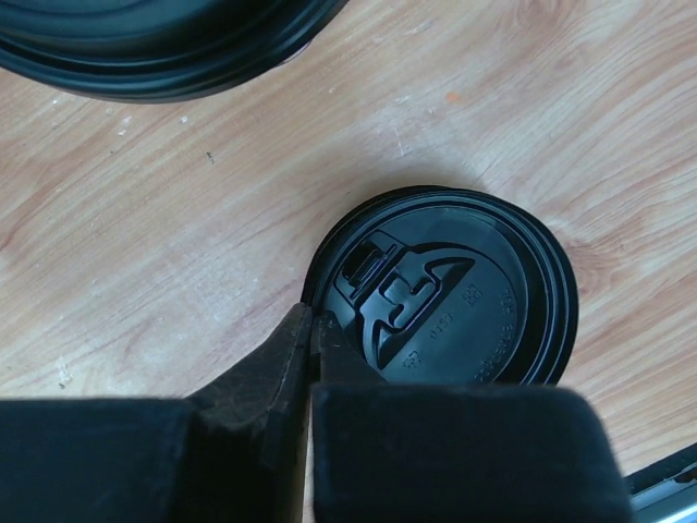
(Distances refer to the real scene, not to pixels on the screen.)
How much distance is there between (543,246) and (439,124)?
5.9 cm

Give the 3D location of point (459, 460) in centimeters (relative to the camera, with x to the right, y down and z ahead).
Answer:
(0.7, 1.3, 3.2)

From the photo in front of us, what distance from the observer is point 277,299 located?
197 mm

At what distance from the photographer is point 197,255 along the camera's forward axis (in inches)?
7.52

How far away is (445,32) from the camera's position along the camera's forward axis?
17.0cm

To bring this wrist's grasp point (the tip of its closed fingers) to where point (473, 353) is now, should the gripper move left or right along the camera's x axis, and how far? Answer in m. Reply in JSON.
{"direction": "right", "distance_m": 0.055}

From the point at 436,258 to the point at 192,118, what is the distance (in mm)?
106

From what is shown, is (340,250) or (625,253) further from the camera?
(625,253)

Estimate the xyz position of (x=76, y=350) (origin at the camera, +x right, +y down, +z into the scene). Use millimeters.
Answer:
(-121, 39, 202)

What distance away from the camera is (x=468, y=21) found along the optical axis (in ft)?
0.56

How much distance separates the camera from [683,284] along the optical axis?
0.653ft

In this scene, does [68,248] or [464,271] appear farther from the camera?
[68,248]

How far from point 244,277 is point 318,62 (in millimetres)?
89

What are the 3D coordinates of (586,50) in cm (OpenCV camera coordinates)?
(8.7, -7.7, 17.3)

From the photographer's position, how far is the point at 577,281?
7.76 inches

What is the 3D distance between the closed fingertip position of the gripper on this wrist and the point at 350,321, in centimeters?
1.8

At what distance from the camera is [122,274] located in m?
0.19

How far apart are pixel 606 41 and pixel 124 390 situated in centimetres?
24.3

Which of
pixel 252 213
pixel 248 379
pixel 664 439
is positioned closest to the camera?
pixel 248 379

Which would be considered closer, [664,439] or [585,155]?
[585,155]

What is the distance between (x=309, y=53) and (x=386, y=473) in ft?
0.55

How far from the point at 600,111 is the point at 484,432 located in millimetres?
183

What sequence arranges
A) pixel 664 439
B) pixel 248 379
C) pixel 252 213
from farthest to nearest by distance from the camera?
1. pixel 664 439
2. pixel 252 213
3. pixel 248 379

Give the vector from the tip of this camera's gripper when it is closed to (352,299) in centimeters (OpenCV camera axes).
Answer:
(1.2, -0.4, 1.4)

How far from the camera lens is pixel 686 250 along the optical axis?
0.20m

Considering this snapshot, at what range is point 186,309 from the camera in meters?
0.20

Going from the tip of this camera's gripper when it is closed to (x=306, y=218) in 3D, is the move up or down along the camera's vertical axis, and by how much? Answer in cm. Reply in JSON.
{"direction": "up", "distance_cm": 3.4}
